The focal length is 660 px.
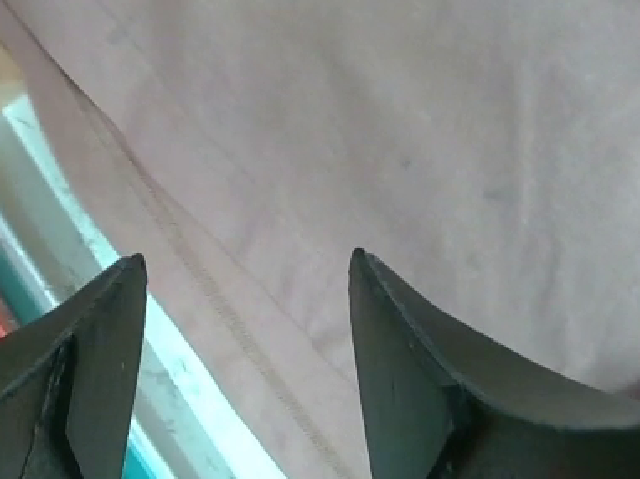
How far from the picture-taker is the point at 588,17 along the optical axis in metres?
0.210

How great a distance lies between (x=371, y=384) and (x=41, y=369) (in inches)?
2.50

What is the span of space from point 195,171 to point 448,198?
0.300 feet

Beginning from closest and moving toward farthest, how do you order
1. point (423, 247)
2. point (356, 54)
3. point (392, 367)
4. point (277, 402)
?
point (392, 367) → point (356, 54) → point (423, 247) → point (277, 402)

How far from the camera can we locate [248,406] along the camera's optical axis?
0.897 ft

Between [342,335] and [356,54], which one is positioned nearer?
[356,54]

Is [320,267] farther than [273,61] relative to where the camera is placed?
Yes

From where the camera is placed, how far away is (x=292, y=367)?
265 mm

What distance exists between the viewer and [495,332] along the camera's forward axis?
0.824 ft

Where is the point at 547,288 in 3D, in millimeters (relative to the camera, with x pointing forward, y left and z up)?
(243, -80, -17)

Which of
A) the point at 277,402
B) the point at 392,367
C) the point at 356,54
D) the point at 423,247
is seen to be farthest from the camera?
the point at 277,402

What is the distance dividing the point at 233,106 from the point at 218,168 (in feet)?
0.079

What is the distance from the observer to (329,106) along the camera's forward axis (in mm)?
227

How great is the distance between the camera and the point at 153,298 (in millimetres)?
261

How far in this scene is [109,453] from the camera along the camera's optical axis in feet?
0.364

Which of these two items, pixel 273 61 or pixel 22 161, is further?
pixel 22 161

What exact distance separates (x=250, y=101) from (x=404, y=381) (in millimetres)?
152

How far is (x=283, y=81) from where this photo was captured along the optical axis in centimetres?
22.5

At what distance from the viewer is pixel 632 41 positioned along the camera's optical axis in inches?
8.33

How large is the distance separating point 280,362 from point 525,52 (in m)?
0.145

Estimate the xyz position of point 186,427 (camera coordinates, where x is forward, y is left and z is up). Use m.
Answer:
(0.281, 0.057, -0.080)

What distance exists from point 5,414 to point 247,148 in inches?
7.02

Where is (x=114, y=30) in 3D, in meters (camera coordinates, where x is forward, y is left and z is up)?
(0.223, 0.073, 0.074)
